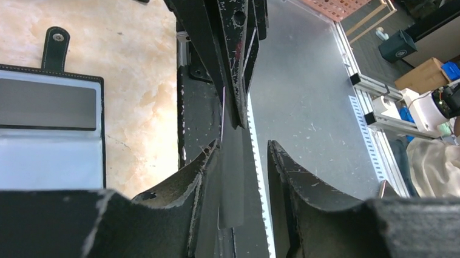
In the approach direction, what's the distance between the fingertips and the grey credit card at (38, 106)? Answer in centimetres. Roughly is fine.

9 centimetres ahead.

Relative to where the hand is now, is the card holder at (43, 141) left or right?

It's left for the card holder at (43, 141).

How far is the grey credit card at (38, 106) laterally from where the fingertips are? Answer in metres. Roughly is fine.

Roughly 0.21 metres left for the grey credit card at (38, 106).

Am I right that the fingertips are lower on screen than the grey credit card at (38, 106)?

Yes.

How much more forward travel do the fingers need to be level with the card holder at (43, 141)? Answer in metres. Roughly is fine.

Roughly 0.06 metres.

